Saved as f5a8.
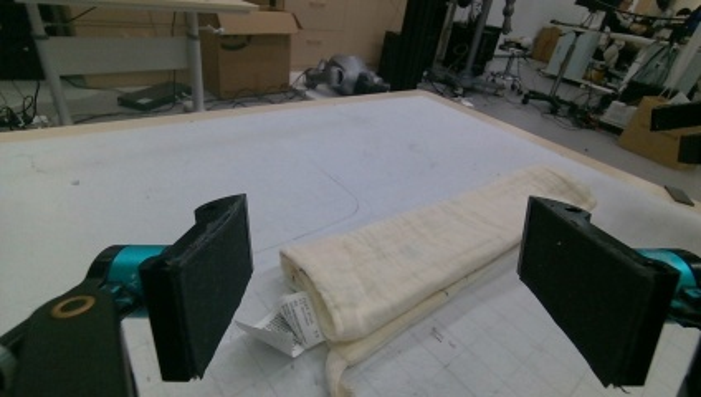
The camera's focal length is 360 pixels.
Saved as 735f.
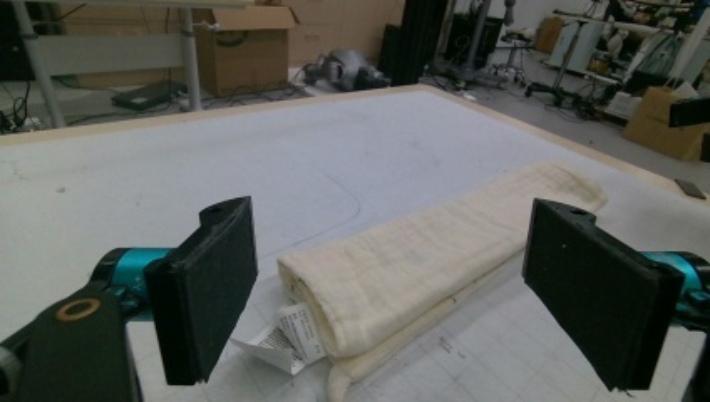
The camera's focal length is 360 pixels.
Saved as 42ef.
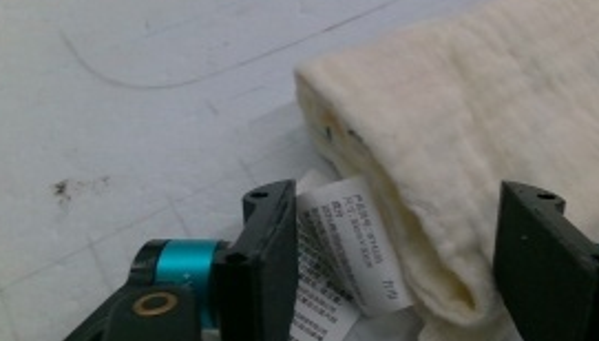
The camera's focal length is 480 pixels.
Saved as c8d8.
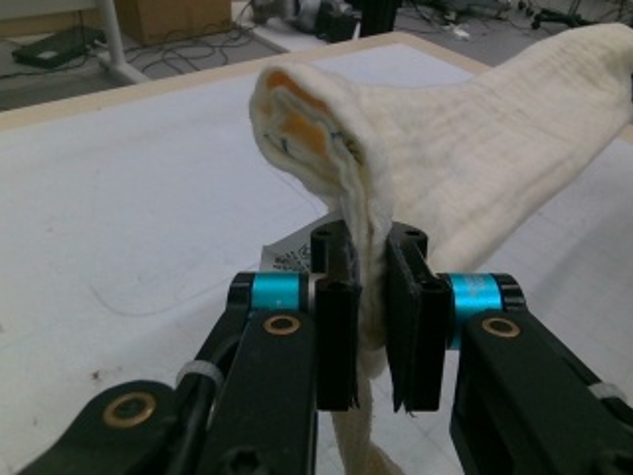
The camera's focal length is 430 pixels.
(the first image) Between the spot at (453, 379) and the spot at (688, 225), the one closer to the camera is the spot at (453, 379).
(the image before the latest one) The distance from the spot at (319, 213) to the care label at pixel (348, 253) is 1.1 cm.
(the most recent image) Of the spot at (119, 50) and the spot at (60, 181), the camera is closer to the spot at (60, 181).
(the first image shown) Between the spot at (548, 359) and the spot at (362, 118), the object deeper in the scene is the spot at (362, 118).
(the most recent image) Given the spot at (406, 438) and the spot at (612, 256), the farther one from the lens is the spot at (612, 256).
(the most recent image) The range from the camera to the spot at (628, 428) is 5.4 cm.
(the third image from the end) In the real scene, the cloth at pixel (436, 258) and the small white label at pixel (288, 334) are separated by 9.9 cm, point to point.
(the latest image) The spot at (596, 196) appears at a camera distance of 34.3 cm.
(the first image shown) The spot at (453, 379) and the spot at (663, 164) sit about 311.0 cm from each other.
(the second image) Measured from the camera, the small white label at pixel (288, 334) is 18.0 cm away.
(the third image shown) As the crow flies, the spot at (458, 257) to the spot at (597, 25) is 8.9 cm.
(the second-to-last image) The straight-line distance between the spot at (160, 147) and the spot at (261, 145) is 2.6 cm.
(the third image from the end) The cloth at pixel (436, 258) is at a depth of 22.5 cm.
